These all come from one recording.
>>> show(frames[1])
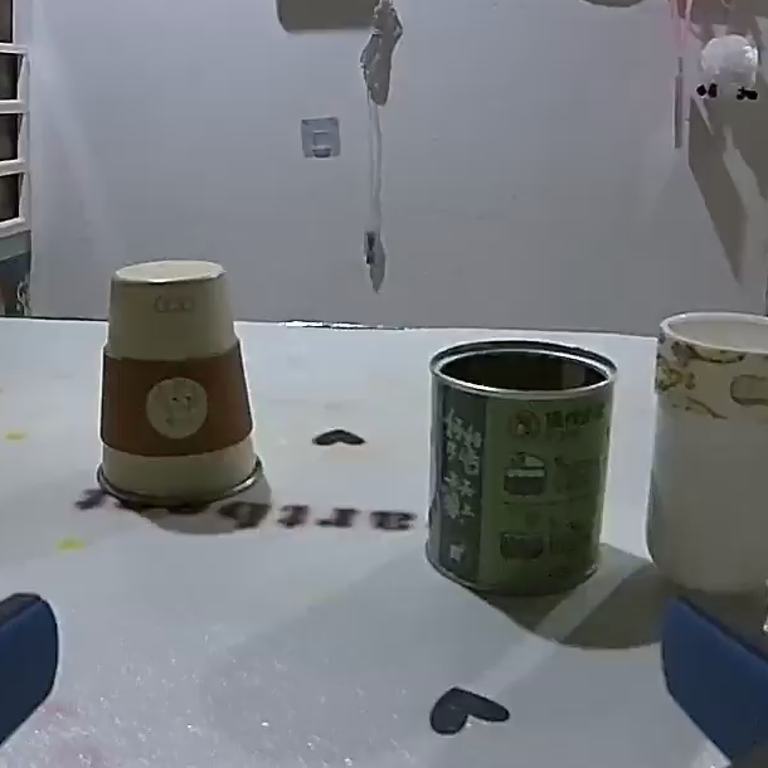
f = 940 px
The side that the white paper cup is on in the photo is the left.
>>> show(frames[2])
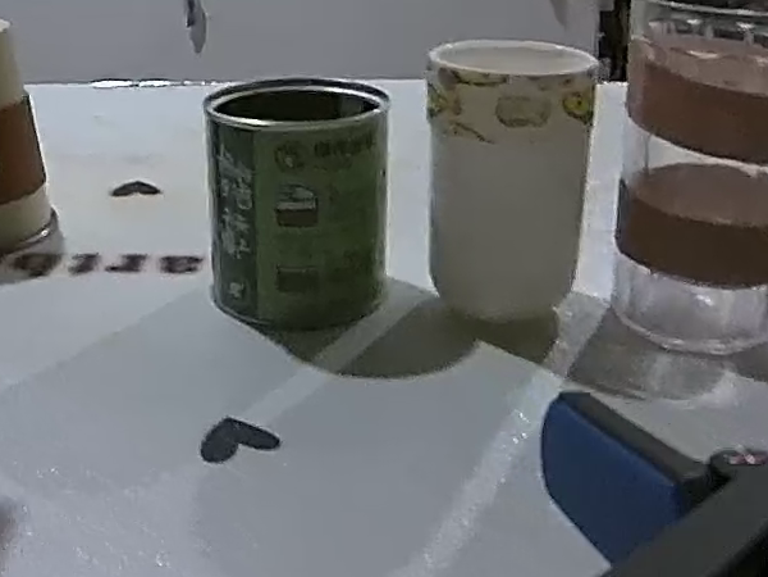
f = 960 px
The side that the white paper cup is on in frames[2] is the right.
